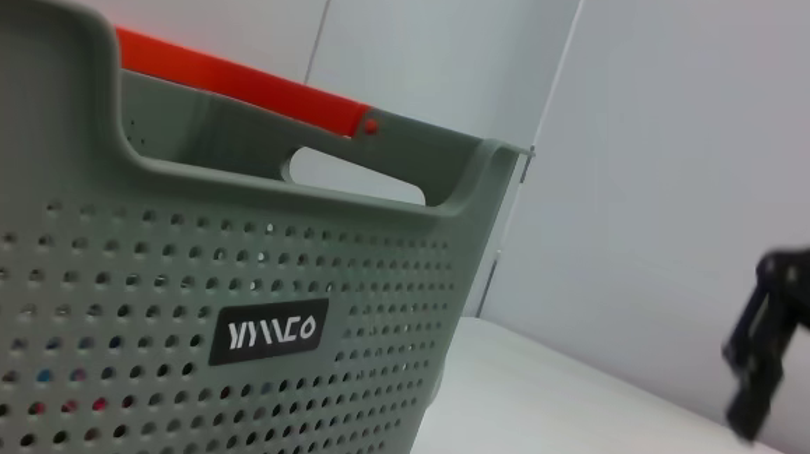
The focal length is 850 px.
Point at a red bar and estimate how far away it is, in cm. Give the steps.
Pixel: (244, 85)
Edges: (233, 98), (243, 66)
Apparent size = sqrt((243 - 233)^2 + (98 - 66)^2) = 34 px
Actual size: about 2.2 cm
Distance = focal length * actual size / apparent size = 850 * 2.2 / 34 = 55.0 cm
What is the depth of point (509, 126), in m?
0.896
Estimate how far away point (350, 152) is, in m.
0.525
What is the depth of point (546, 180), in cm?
93.7
